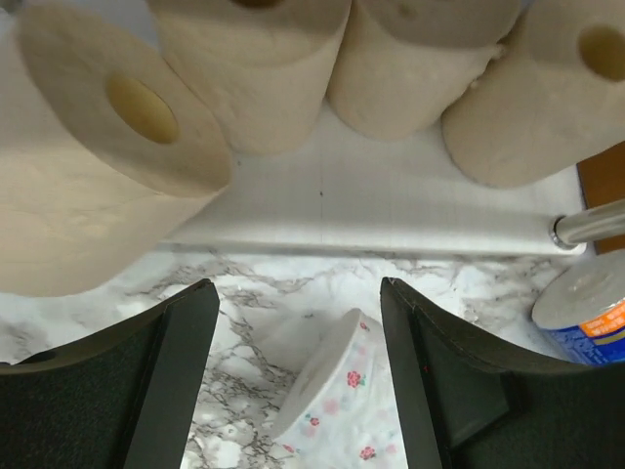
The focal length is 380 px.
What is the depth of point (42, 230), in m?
0.17
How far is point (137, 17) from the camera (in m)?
0.30
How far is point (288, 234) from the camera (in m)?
0.29
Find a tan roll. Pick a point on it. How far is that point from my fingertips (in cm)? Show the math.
Where the fingertips would meet: at (297, 287), depth: about 14.9 cm
Tan roll: at (113, 155), depth: about 17.1 cm
Ahead = object depth - fingertip depth = 17.1 - 14.9 = 2.2 cm
Right of the fingertips: about -8.4 cm
Down from the fingertips: about -5.6 cm
Straight-line distance = sqrt(ahead^2 + right^2 + down^2) = sqrt(2.2^2 + (-8.4)^2 + (-5.6)^2) = 10.3 cm
